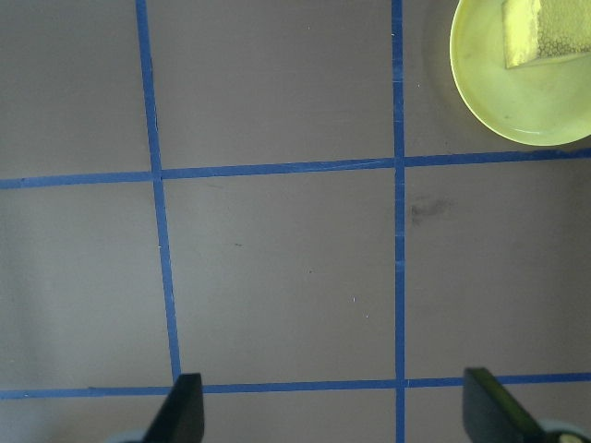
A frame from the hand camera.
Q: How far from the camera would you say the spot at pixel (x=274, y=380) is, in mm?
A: ~470 mm
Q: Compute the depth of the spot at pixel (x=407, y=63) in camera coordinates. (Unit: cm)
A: ~40.7 cm
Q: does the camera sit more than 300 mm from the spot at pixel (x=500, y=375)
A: Yes
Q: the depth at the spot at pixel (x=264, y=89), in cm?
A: ~41.5 cm
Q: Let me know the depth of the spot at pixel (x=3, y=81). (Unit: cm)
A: ~42.3 cm
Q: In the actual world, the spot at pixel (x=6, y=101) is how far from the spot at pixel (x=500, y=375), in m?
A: ~0.586 m
